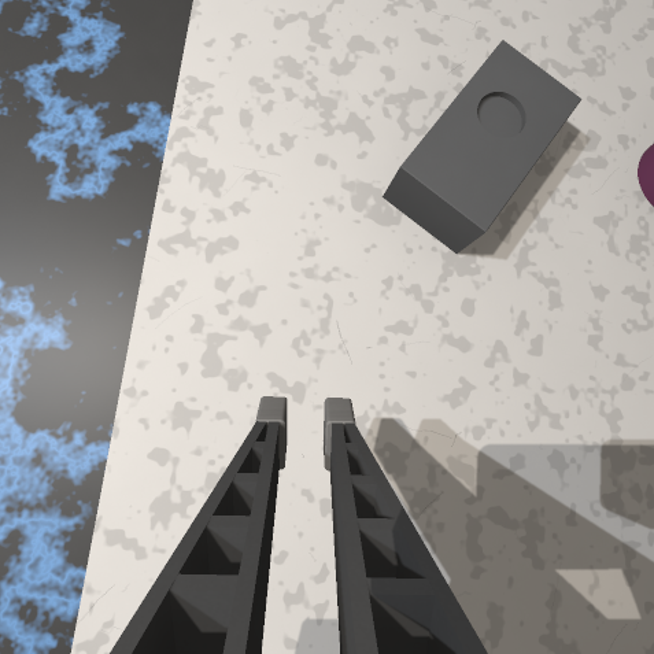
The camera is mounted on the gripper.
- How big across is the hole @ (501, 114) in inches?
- Roughly 0.9 inches
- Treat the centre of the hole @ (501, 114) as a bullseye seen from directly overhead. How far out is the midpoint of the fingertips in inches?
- Roughly 6.6 inches
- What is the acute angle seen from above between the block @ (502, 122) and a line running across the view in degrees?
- Roughly 53°
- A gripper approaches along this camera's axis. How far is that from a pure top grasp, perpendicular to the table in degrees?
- Roughly 13°
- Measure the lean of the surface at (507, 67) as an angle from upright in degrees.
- Roughly 90°
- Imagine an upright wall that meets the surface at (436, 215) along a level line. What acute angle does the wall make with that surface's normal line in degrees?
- Roughly 90°
